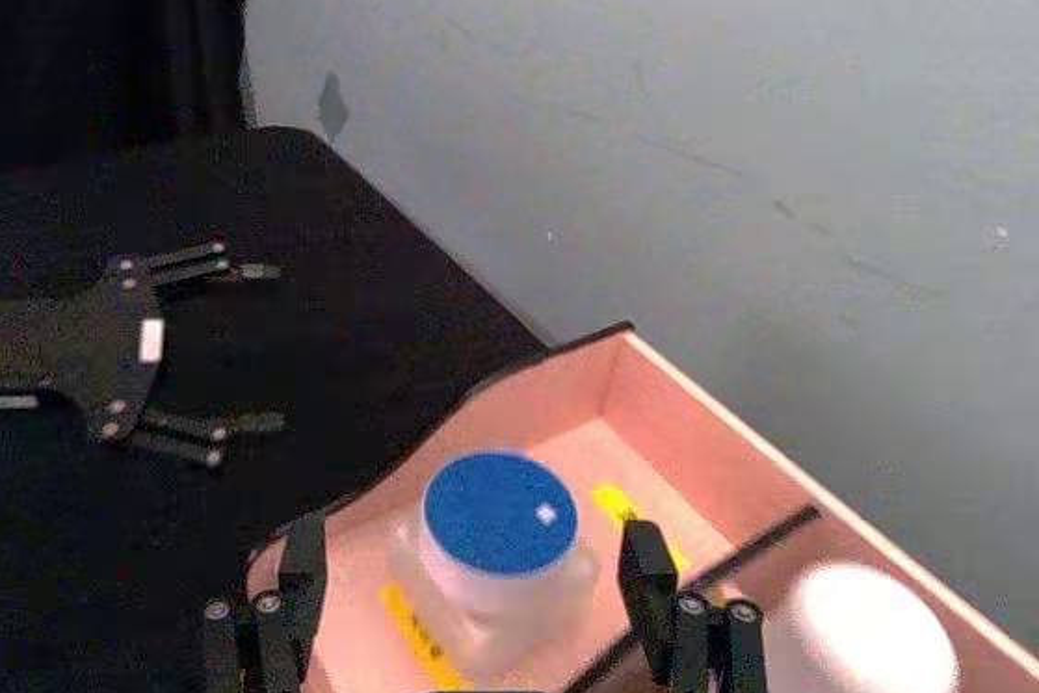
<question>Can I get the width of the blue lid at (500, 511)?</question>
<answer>51 millimetres.</answer>
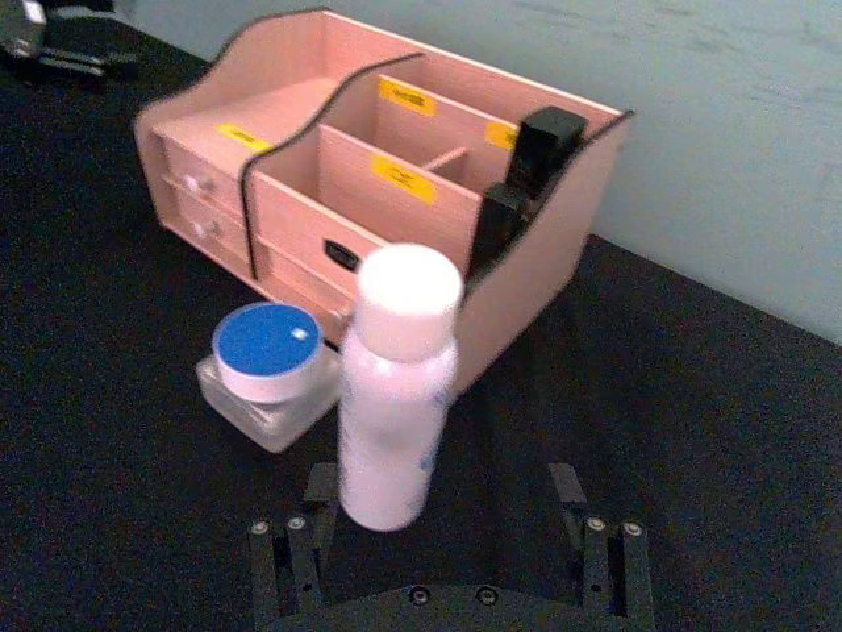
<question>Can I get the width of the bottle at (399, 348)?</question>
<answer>40 millimetres.</answer>
